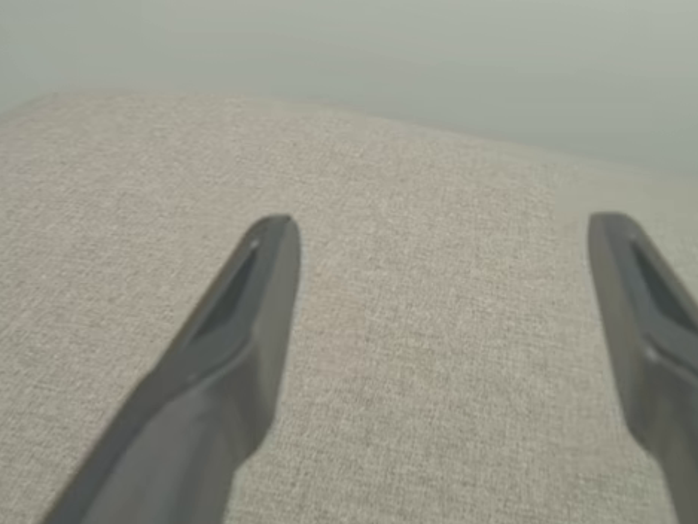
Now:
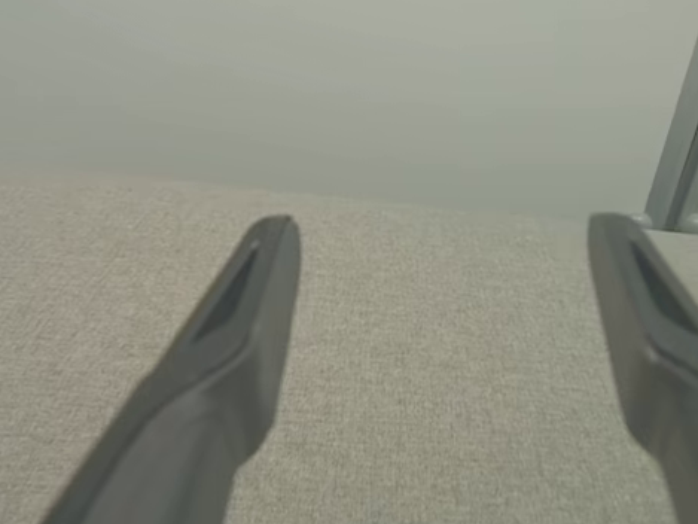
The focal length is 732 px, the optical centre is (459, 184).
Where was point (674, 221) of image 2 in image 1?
out of view
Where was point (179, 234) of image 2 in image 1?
[402, 164]
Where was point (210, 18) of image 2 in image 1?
out of view
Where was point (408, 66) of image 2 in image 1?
[594, 24]
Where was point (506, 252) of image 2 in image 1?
out of view
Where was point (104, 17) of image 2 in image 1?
out of view
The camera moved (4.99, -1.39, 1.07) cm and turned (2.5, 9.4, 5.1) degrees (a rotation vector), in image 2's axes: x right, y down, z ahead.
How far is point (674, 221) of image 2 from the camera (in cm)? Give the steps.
Match in image 1: out of view, so can't triangulate
Depth by eye: about 81.0 cm
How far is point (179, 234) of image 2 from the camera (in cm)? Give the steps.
Match in image 1: (402, 164)
Lens distortion: small
Corrected for the turn = (402, 164) rotated by (-2.5, -9.4, -5.1) degrees = (278, 207)
Parallax in x = 278 - 179 = 99 px
Pixels from centre = 278 - 459 = -181 px
Depth = (focal length * move right - pixels from centre * move ahead) / parallax = (732 * 4.99 - (-181) * 1.07) / 99 = (3652.68 - (-193.67)) / 99 = 3846.35 / 99 = 38.9 cm
